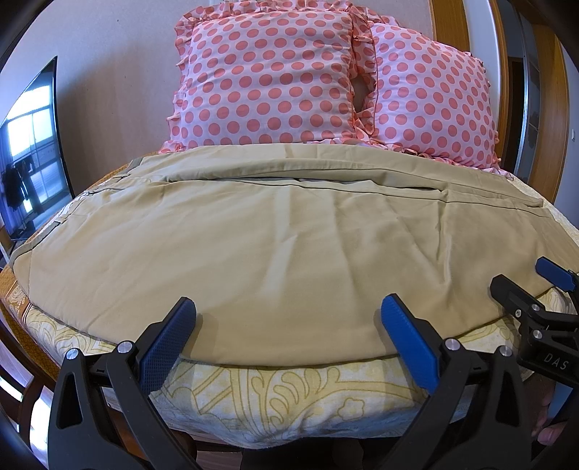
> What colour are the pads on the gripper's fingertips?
The fingertip pads are blue.
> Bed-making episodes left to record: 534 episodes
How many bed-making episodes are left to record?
534 episodes
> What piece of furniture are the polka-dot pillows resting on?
They are resting on a bed.
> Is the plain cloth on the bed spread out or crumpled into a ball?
It is spread out across the bed.
> whether pixel x=315, y=376 is farther from the viewer than pixel x=438, y=114
No
